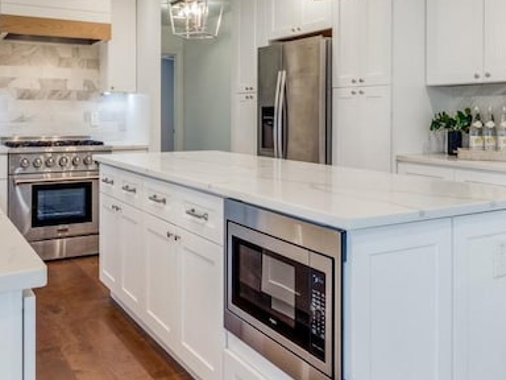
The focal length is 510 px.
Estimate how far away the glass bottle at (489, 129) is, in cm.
342.6
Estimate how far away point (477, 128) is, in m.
3.486
